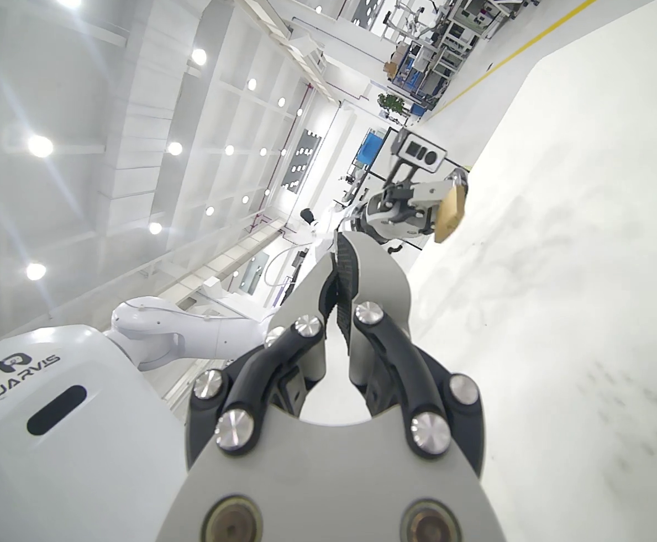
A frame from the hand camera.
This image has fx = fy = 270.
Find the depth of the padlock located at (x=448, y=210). The camera is separated from the padlock located at (x=448, y=210) by 0.23 meters.
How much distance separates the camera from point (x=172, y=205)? The camera is separated from point (x=172, y=205) by 4.07 meters.
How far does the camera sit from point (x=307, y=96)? From the lens, point (x=307, y=96) is about 5.89 meters away.
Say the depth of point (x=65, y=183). Relative to the camera, point (x=65, y=183) sits at a depth of 2.47 meters.
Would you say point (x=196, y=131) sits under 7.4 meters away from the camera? Yes.
